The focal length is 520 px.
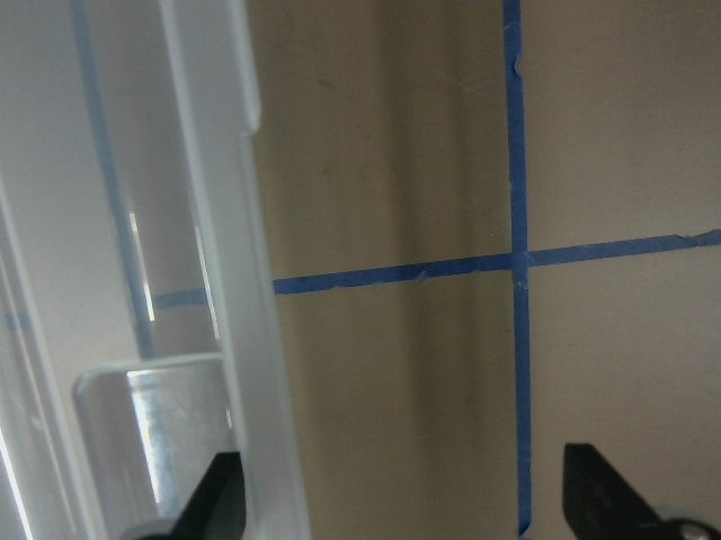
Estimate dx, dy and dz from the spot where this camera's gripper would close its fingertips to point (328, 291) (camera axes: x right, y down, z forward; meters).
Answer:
(-0.035, -0.044, 0.161)

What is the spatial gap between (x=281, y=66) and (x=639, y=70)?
20.7 centimetres

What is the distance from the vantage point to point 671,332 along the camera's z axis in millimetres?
343

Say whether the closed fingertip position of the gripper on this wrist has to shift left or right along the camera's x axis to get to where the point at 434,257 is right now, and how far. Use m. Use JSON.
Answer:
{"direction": "right", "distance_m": 0.030}

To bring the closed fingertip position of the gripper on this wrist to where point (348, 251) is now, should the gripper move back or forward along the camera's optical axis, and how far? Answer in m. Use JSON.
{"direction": "forward", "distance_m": 0.156}

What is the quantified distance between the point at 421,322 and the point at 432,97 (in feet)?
0.45

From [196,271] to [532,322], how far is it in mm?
212

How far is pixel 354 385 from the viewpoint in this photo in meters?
0.34

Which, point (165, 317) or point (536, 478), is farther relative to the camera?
point (536, 478)

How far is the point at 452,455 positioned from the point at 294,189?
0.21 m

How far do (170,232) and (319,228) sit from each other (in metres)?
0.09

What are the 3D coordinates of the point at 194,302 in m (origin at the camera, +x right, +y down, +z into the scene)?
(-0.105, 0.022, 0.316)

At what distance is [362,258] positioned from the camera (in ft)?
1.04

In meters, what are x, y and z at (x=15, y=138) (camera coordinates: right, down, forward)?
(-0.194, -0.070, 0.285)

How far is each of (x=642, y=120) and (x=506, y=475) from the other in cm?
24.6

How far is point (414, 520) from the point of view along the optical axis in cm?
36.3

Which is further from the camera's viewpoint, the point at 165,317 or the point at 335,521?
the point at 335,521

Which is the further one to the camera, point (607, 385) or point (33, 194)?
point (607, 385)

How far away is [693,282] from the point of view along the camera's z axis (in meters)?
0.34

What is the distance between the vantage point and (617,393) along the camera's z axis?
13.80 inches

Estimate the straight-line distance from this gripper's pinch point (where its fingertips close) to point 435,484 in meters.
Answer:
0.22

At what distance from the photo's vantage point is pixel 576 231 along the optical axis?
32.3 cm

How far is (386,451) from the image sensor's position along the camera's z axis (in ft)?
1.14

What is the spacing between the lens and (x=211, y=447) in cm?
32.6

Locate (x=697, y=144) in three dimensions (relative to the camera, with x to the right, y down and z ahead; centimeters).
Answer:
(20.1, -7.4, 31.6)
